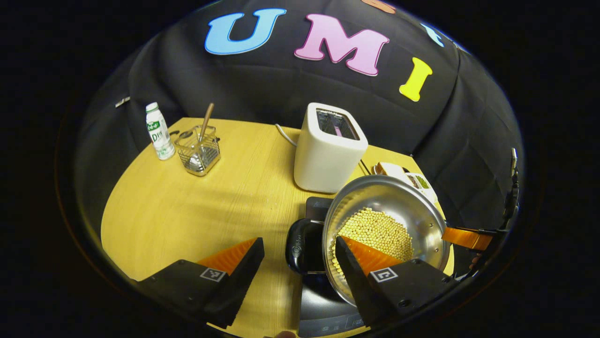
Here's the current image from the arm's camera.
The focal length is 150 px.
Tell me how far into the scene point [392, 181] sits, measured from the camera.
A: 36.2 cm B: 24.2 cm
B
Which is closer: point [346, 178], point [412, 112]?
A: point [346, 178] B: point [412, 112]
A
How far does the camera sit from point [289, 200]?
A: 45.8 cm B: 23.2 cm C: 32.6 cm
C
